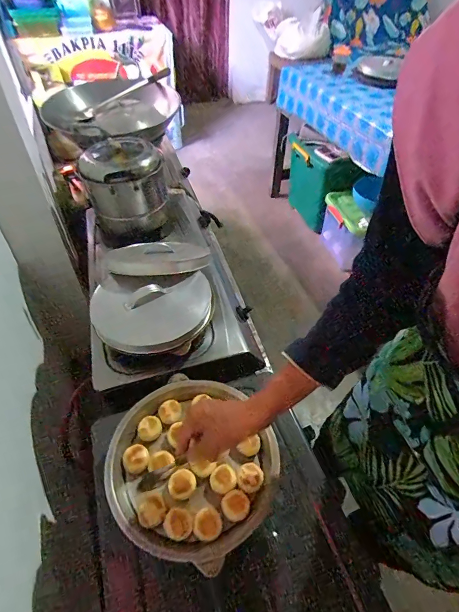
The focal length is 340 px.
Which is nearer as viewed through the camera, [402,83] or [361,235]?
[402,83]

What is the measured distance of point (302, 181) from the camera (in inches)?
71.46

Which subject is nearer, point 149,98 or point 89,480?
point 89,480

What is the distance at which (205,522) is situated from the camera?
495mm

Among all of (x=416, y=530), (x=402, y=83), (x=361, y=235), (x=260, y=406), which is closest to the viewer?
(x=402, y=83)

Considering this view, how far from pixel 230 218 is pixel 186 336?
1387mm

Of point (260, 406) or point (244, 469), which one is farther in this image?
point (244, 469)

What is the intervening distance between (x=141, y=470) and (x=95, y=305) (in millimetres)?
335

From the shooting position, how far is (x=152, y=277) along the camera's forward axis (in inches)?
29.10

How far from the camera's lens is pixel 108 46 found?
7.405ft

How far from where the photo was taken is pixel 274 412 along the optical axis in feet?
1.445

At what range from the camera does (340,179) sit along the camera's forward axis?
1662 mm

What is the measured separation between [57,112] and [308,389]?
1229 mm

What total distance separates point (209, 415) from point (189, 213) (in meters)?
0.931

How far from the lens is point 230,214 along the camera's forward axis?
1.959 metres

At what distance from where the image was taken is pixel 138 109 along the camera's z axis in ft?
4.101

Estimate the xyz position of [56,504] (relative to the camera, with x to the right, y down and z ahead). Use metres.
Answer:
(-0.347, 0.399, 0.692)

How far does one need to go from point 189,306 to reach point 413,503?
20.57 inches

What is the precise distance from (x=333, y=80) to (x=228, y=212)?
2.590ft

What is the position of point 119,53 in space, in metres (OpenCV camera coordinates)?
(-0.743, -1.699, 2.321)

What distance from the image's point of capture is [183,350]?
69.1 cm

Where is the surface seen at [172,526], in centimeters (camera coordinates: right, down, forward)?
(-8.1, 31.3, 48.9)

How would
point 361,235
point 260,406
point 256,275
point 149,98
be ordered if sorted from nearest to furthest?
point 260,406, point 149,98, point 361,235, point 256,275
